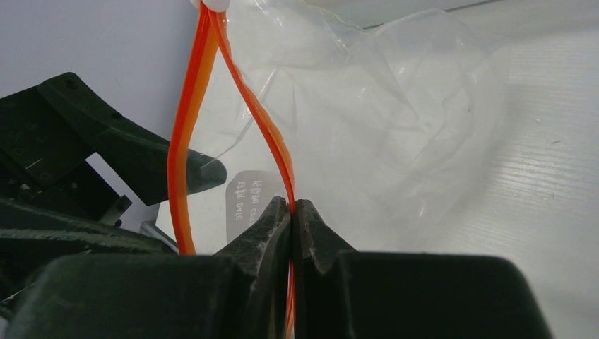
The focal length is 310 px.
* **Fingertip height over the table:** 21.7 centimeters
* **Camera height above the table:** 33.6 centimeters
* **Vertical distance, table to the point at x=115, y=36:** 12.5 centimeters
